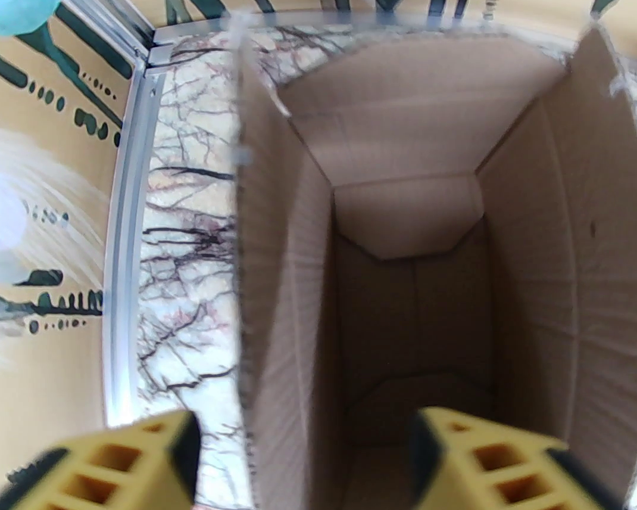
Input: is the spot at (29, 444) more distant from the lens than the spot at (529, 109)
Format: JSON
Output: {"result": true}
Input: distance camera the spot at (587, 134)
Give it in centimetres. Format: JSON
Output: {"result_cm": 13.2}
Input: How far would I have to move to get from the spot at (529, 109) to the spot at (525, 128) in a straight line? Give it in centimetres. Format: JSON
Output: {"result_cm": 1.3}
